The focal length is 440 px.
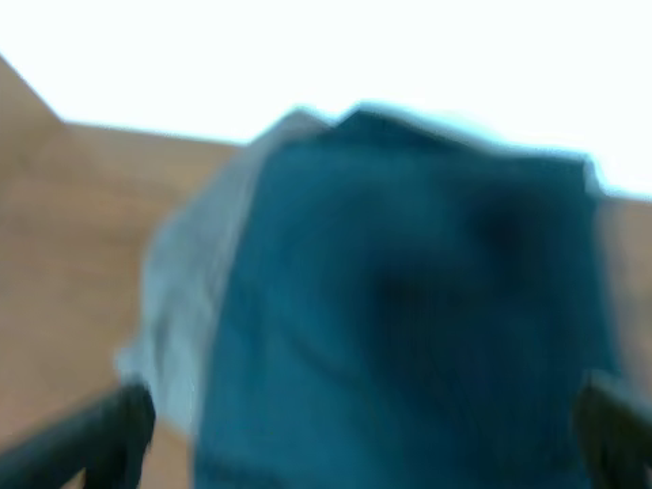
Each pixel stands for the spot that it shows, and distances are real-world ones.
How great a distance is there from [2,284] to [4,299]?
0.018m

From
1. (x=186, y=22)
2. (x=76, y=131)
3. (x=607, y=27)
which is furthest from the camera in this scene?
(x=76, y=131)

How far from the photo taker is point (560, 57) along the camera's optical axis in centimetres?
25.8

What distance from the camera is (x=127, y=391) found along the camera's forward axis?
90mm

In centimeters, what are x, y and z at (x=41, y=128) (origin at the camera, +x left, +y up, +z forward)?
(30.7, 12.6, 50.3)

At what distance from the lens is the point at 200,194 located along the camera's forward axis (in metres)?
0.422

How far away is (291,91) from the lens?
367mm

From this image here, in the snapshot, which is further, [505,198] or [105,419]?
[505,198]

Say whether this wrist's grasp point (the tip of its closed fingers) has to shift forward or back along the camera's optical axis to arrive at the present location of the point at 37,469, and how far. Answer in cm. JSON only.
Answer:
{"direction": "back", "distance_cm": 2.8}

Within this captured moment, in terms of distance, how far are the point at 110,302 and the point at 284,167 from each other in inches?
7.30

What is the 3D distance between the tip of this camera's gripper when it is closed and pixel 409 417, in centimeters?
21.2

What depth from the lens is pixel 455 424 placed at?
0.278m

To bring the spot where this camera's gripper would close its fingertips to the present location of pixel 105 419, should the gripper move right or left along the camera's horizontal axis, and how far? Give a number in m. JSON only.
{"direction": "left", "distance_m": 0.047}

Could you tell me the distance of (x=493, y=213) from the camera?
33.7 cm

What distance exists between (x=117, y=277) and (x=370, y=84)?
0.270 m

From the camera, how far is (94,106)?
486mm

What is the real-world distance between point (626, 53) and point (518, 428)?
0.773 feet

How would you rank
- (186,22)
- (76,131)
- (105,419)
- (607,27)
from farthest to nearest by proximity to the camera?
(76,131), (186,22), (607,27), (105,419)

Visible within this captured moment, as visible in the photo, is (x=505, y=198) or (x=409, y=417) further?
(x=505, y=198)

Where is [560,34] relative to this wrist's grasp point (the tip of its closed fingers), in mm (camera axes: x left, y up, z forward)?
(-130, 157, 151)

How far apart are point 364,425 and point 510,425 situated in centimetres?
9.3

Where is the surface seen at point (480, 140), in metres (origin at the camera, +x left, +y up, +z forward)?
(-0.123, 0.083, 0.342)

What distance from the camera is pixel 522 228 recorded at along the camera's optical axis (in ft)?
1.084

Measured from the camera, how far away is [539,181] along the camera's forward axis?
33.6 centimetres

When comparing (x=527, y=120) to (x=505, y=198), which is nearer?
(x=527, y=120)

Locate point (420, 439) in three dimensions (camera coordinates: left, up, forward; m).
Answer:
(-0.061, -0.125, 0.277)

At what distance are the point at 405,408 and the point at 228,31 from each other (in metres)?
0.299
